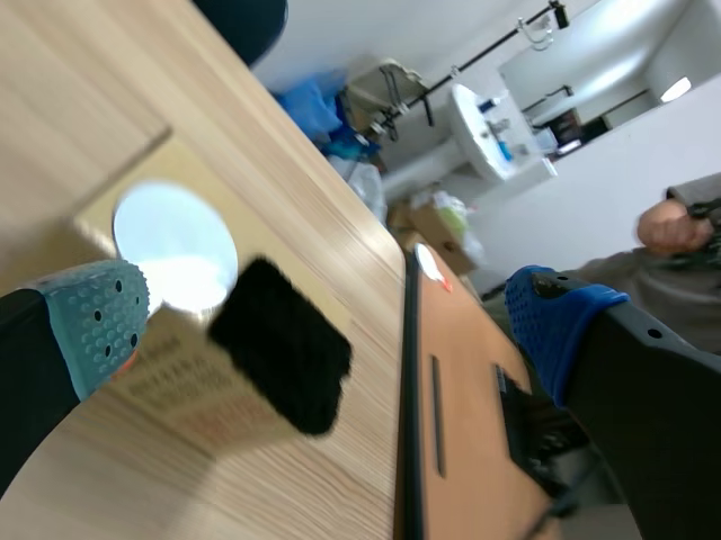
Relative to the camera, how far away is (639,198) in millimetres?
2116

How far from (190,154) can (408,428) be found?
0.394m

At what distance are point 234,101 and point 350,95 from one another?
66.65 inches

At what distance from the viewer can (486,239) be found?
2.435 meters

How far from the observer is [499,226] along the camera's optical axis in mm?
2391

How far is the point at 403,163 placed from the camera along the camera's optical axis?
2454mm

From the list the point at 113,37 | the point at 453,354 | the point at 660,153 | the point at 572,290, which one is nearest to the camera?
the point at 572,290

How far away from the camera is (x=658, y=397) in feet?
0.228

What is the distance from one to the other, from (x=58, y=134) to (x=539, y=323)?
0.350 metres

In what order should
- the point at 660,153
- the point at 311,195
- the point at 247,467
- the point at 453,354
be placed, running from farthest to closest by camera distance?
the point at 660,153, the point at 453,354, the point at 311,195, the point at 247,467

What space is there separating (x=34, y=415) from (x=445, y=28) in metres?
2.327

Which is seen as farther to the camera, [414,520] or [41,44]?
[414,520]

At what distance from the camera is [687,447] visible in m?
0.064

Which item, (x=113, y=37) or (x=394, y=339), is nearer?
(x=113, y=37)

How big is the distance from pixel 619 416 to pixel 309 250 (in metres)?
0.445

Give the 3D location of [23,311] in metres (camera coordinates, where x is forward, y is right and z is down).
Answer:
(0.077, -0.061, 0.008)

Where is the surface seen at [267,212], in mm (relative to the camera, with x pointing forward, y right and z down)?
(472, -107, -59)

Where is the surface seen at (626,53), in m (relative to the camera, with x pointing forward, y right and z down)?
(2.417, 1.444, -1.193)

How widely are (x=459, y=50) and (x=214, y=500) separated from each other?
2.462m

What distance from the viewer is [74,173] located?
12.11 inches

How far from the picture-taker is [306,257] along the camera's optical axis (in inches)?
19.56

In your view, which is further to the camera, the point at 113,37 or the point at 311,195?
the point at 311,195

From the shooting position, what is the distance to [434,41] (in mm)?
2107
